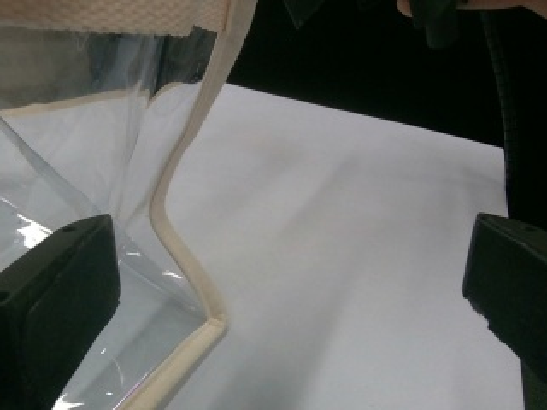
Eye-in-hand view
<question>How far does the spot at (219, 195) lie from the point of view of this shot? Report lengths in mm.</question>
<answer>Depth: 306 millimetres.</answer>
<question>How far does the spot at (288, 152) lie from the point of view of this shot? Report lengths in mm.</question>
<answer>Depth: 413 millimetres.</answer>
<question>How far does the spot at (258, 296) lie from the point of view of this shot? Report lengths in mm.</question>
<answer>Depth: 210 millimetres.</answer>
<question>How far does the spot at (166, 228) lie from the point of view of this shot? Report lengths in mm.</question>
<answer>Depth: 180 millimetres.</answer>
